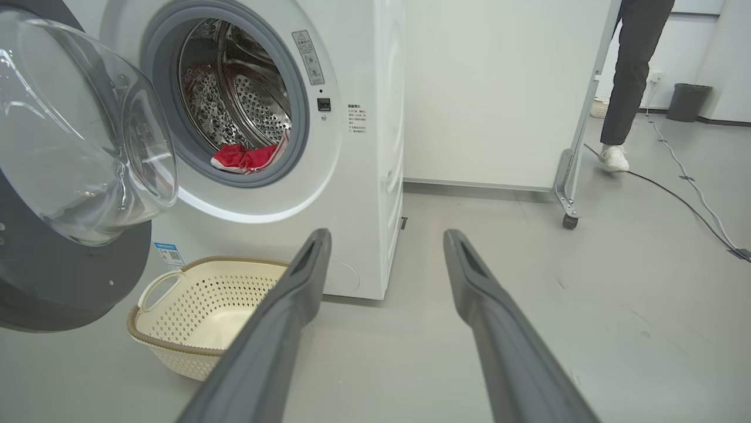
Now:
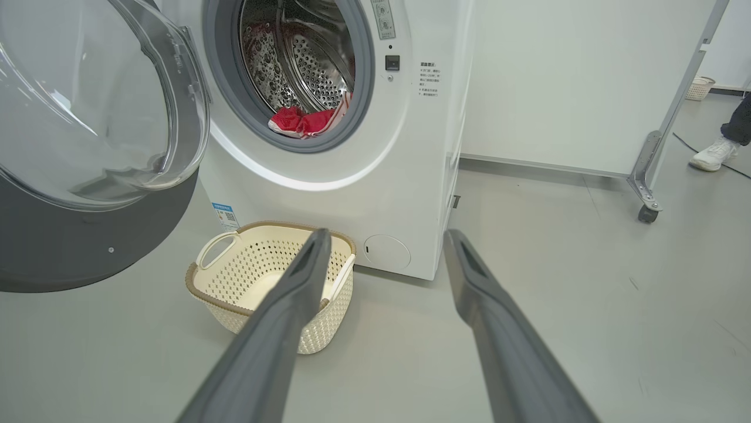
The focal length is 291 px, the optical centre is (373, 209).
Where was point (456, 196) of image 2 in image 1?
[403, 218]
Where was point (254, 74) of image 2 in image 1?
[196, 113]
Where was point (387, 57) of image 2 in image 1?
[319, 100]
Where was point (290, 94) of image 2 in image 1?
[234, 130]
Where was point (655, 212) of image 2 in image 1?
[575, 219]
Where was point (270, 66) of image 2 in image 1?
[212, 104]
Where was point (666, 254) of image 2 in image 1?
[587, 256]
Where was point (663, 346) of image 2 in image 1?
[588, 338]
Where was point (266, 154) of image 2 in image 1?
[210, 190]
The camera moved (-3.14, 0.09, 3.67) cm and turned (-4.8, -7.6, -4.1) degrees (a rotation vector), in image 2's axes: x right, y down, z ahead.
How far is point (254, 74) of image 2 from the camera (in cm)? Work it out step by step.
Match in image 1: (196, 113)
Lens distortion: small
With the camera's turn undone = (196, 113) rotated by (4.8, 7.6, 4.1) degrees = (248, 82)
Shift in y = 82 - 74 = 8 px, too small to triangulate
Estimated depth ≈ 57.7 cm
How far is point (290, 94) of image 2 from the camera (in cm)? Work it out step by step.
Match in image 1: (234, 130)
Lens distortion: small
With the camera's turn undone = (234, 130) rotated by (4.8, 7.6, 4.1) degrees = (282, 100)
Shift in x = 282 - 290 = -8 px, too small to triangulate
Estimated depth ≈ 62.3 cm
